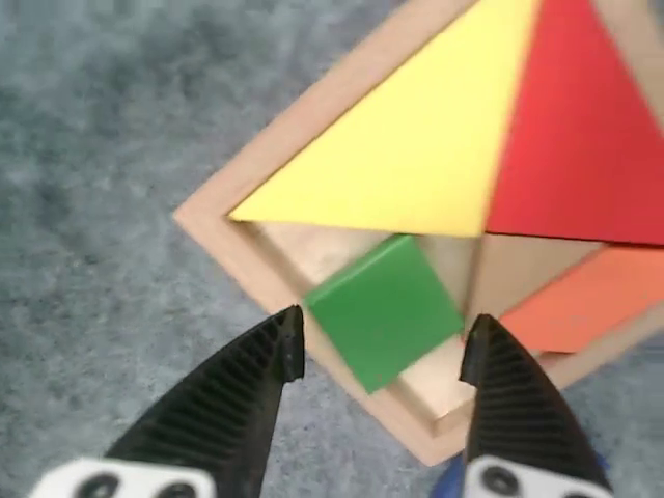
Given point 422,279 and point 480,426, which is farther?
point 422,279

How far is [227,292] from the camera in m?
0.149

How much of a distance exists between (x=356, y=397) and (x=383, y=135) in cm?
8.9

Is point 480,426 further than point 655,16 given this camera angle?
No

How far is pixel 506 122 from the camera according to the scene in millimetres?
119

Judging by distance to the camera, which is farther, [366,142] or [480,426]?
[366,142]

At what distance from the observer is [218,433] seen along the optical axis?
0.277ft

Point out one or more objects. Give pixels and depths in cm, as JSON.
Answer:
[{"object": "red triangle", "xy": [581, 145], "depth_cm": 12.2}, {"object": "square wooden tray", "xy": [302, 109], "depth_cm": 11.9}, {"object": "green square", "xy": [384, 305], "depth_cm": 13.8}, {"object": "yellow triangle", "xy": [415, 156], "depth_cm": 12.3}]

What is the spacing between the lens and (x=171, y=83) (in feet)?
0.416

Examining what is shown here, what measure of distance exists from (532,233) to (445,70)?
5.1 cm

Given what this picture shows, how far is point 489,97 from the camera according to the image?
11.7 cm

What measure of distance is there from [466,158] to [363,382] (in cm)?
7.4

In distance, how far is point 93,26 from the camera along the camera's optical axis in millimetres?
122

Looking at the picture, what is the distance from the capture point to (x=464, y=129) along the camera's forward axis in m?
0.120

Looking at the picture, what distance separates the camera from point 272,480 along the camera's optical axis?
177 millimetres

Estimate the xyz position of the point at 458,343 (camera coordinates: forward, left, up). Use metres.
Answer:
(0.153, -0.043, -0.033)

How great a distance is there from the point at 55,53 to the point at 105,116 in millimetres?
19

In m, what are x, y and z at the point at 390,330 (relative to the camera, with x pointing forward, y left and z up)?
(0.140, -0.019, -0.026)
